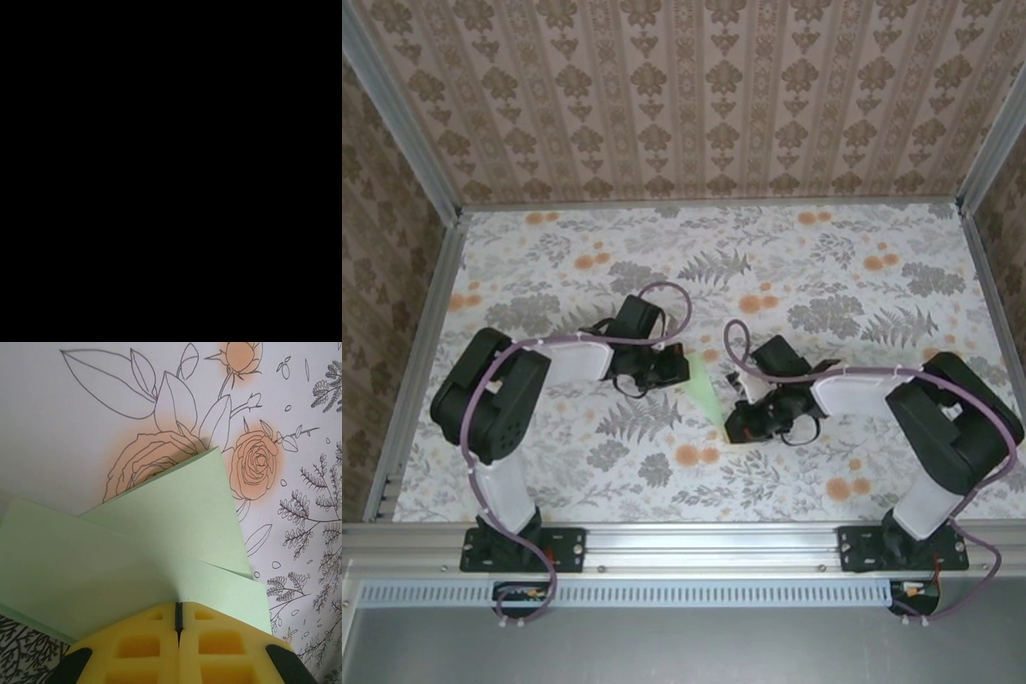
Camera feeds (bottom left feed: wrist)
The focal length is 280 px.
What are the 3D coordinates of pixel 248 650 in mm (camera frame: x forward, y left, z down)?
(61, -17, 31)

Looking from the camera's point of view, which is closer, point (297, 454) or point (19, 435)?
point (19, 435)

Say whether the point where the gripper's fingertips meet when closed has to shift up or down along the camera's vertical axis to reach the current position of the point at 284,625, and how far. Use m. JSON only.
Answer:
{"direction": "down", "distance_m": 0.023}

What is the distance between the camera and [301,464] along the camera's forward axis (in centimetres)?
12.2

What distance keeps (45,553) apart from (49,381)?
40 mm

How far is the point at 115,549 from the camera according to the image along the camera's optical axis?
0.08 m

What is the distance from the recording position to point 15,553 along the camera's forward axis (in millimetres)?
63

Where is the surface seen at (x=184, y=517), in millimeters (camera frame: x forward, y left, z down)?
(89, -4, 1)

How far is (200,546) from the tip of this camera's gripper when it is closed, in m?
0.02

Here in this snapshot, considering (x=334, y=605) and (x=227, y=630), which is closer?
(x=227, y=630)

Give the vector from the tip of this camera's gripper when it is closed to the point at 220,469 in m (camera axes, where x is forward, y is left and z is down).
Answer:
(0.000, -0.014, -0.049)

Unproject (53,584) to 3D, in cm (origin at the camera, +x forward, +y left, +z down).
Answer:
(6.9, 2.9, 1.8)

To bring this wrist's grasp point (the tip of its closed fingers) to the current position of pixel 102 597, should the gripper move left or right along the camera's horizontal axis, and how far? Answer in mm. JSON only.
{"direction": "left", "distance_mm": 22}

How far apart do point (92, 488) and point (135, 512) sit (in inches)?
0.56

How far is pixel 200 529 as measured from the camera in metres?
0.09

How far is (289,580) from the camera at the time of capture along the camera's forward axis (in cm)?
13.4

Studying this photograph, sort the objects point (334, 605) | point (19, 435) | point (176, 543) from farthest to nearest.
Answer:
point (334, 605) → point (176, 543) → point (19, 435)

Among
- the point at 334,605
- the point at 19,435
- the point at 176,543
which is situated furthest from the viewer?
the point at 334,605

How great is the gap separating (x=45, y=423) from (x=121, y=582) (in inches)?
1.81

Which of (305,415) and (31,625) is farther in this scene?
(305,415)

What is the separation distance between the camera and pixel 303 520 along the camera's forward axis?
131 mm

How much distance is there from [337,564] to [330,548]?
0.02 m

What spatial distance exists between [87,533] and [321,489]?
116 millimetres

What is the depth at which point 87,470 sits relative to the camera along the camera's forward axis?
70mm

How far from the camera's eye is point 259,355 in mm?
96

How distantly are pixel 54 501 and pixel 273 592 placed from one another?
10.5 centimetres

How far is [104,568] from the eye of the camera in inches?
3.00
